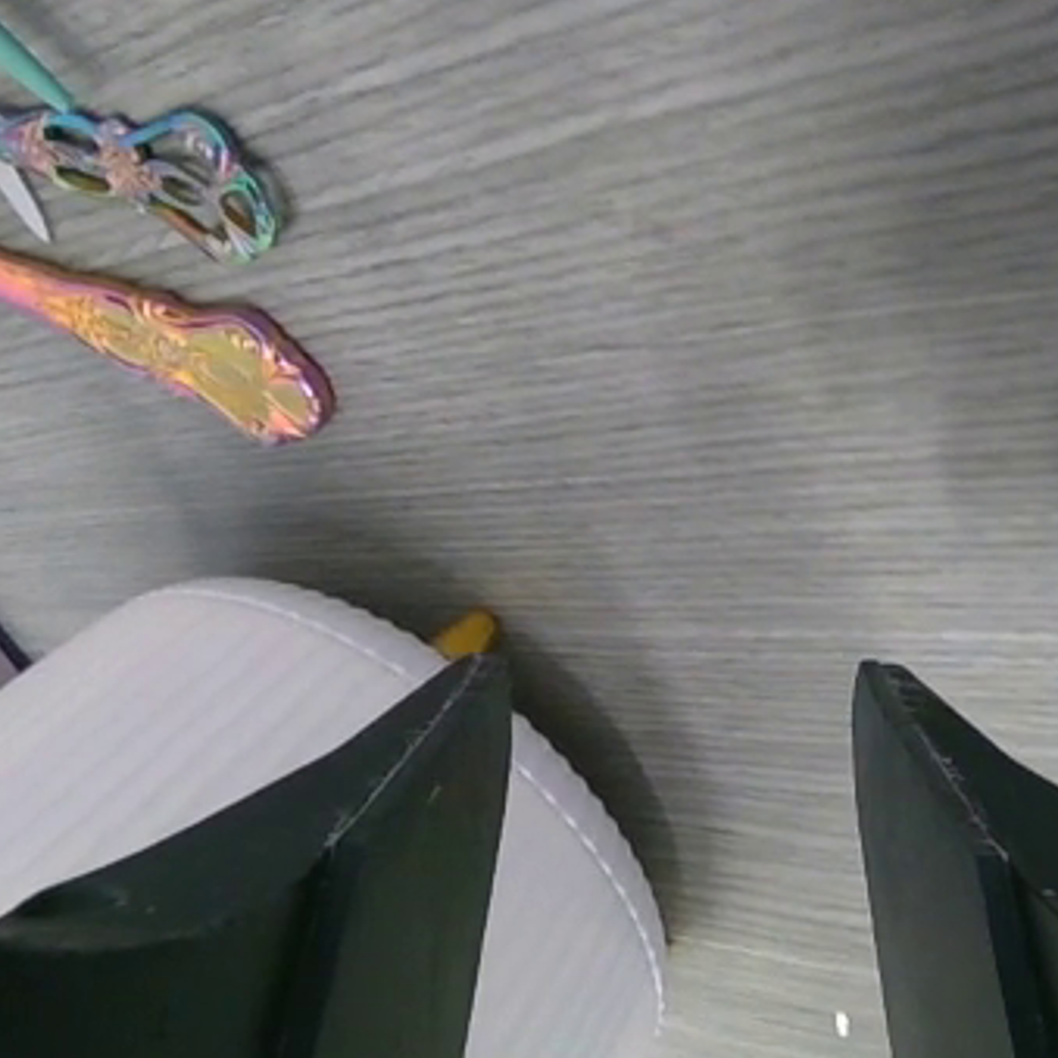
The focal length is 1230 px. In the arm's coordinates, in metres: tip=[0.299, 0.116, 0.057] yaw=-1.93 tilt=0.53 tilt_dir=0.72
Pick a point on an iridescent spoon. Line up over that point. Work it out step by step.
Iridescent spoon: pixel (176, 166)
Going straight down, the gripper lands at: (814, 495)
Gap right in the image ~ -0.111 m
Gap up in the image ~ 0.033 m
Image right, in the arm's axes = (cos(yaw), sin(yaw)) = (cos(-1.93), sin(-1.93)) = (-0.352, -0.936)
Image up, in the arm's axes = (-sin(yaw), cos(yaw)) = (0.936, -0.352)
Move = gap right * image right + gap up * image up = -0.111 * (-0.352, -0.936) + 0.033 * (0.936, -0.352) = (0.070, 0.092) m
Target = tip + move = (0.299, 0.116) + (0.070, 0.092) = (0.369, 0.208) m
Length of the move = sqrt(0.070**2 + 0.092**2) = 0.116 m
Lined up already (within 0.02 m)? 0.116 >= 0.02, so no
